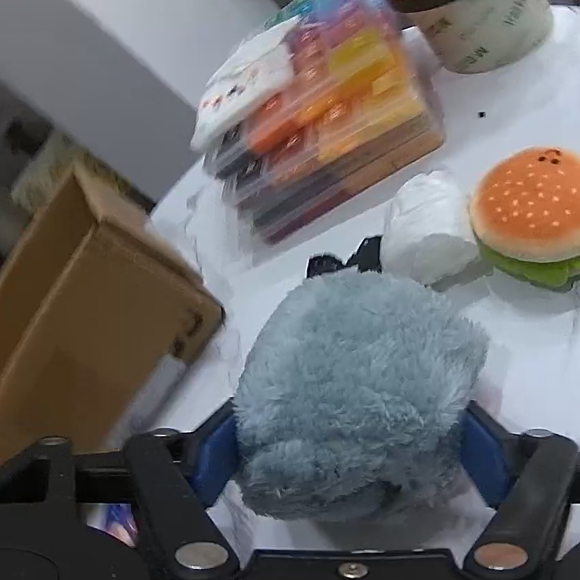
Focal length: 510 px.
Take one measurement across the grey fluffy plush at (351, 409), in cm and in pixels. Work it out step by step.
Actual size ≈ 7.0 cm
Endpoints: (325, 521), (384, 274)
Size in pixels = sqrt((384 - 325)^2 + (521 - 274)^2) = 254 px
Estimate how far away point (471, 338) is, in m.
0.13
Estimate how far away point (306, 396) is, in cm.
12.0
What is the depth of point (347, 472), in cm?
11.8
